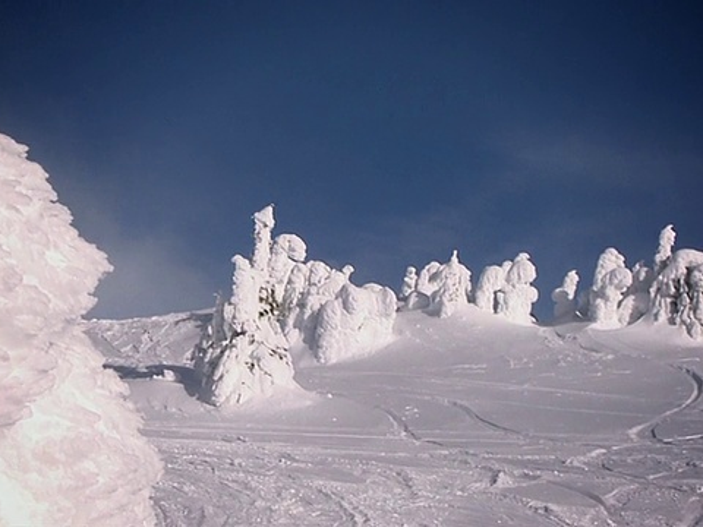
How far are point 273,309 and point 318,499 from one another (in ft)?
52.0

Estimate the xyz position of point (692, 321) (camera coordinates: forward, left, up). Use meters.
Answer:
(34.97, -17.21, -2.92)

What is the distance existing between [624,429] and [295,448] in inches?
366

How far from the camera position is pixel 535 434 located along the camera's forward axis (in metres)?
18.5

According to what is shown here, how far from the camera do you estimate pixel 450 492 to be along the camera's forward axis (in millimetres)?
11961

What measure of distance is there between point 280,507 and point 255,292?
1296 cm

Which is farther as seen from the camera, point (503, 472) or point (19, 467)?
point (503, 472)

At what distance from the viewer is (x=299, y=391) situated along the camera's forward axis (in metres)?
22.5

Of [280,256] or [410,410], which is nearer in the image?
[410,410]

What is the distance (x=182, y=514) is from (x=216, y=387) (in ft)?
40.0

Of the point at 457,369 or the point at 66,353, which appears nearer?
the point at 66,353

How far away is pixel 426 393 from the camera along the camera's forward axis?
81.5ft

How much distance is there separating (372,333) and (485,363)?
25.4ft

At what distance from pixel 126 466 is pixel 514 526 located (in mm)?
8024

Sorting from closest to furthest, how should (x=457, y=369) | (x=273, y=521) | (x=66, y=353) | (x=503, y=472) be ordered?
(x=66, y=353) → (x=273, y=521) → (x=503, y=472) → (x=457, y=369)

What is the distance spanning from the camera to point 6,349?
3053 mm

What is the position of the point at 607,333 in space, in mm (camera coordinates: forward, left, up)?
(35657, -13167, -3585)

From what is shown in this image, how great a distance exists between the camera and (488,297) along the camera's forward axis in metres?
41.0

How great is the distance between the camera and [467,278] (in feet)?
134

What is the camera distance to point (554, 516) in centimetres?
1069

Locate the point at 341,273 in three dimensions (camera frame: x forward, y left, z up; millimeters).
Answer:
(42219, 582, -582)

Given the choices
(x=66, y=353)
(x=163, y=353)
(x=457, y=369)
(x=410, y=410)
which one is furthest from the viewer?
(x=163, y=353)

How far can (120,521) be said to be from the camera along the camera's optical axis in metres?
3.51
